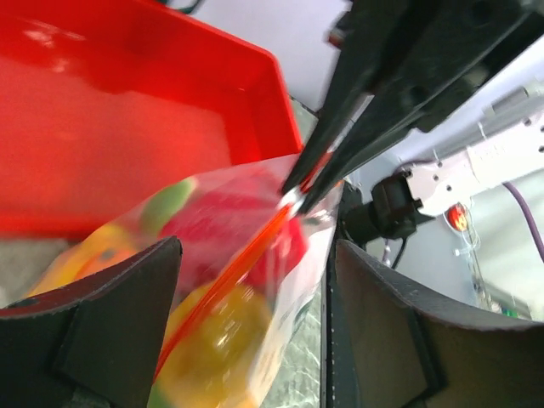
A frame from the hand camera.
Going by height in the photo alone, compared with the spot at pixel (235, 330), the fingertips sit higher.
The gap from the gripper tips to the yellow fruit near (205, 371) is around 6.0 centimeters.
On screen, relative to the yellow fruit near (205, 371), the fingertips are higher.
